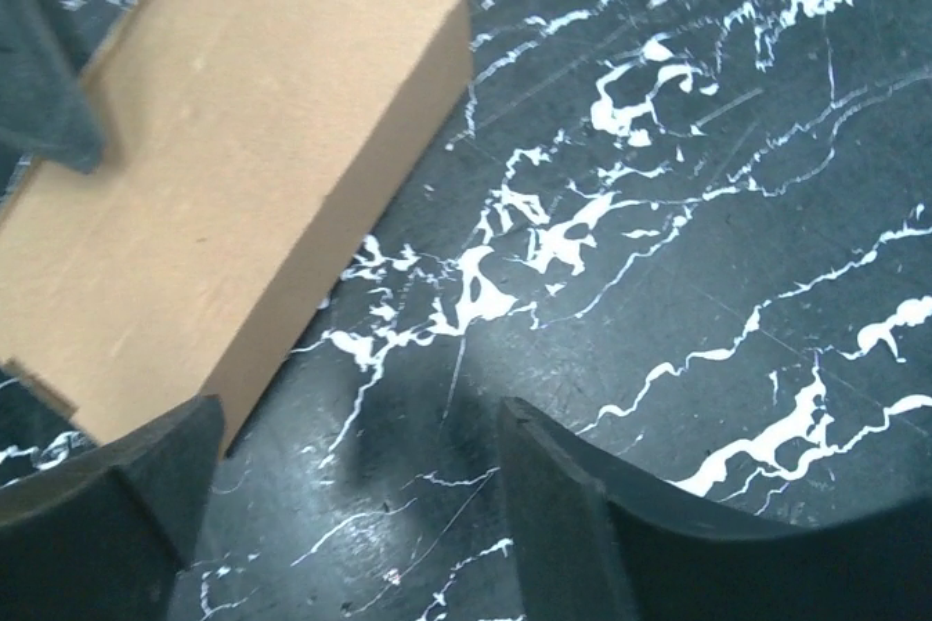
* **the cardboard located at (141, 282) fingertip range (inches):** 3.4
